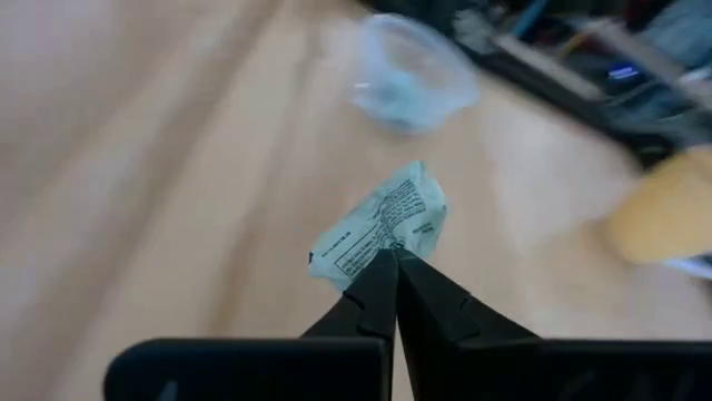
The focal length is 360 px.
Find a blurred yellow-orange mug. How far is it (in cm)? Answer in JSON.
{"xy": [666, 212], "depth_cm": 31.3}
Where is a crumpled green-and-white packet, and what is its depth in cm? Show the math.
Position in the image: (384, 233)
Endpoints: (333, 282), (441, 188)
Size in the image = √((441 - 333)² + (282 - 188)²) = 143 px
Actual size ≈ 4.9 cm
Depth = focal length × actual size / size in the image = 360 × 4.9 / 143 = 12.3 cm
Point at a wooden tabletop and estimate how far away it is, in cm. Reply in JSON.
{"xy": [146, 167], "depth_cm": 17.9}
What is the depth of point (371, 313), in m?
0.07
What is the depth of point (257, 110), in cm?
23.8
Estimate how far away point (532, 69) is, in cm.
50.4
